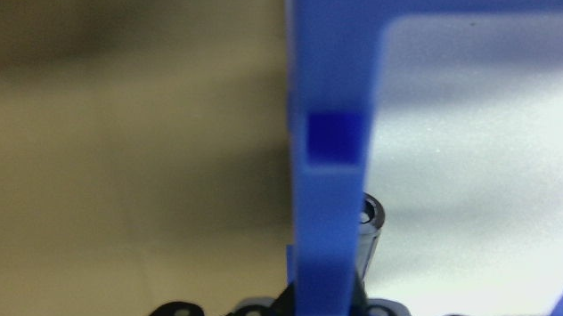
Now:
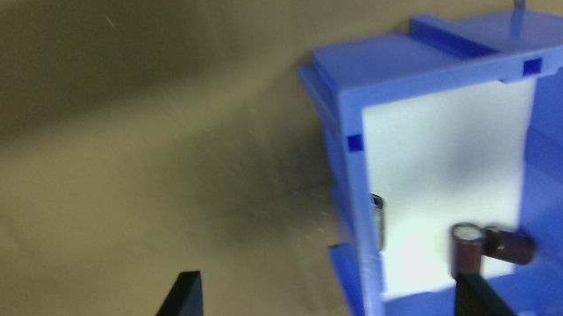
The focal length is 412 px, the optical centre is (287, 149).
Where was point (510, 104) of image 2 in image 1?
out of view
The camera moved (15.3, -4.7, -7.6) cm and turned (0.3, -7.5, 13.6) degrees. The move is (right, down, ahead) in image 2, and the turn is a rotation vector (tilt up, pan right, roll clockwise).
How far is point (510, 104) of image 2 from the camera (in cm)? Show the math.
Same point in image 1: out of view, so can't triangulate
Depth by eye ≈ 30.9 cm
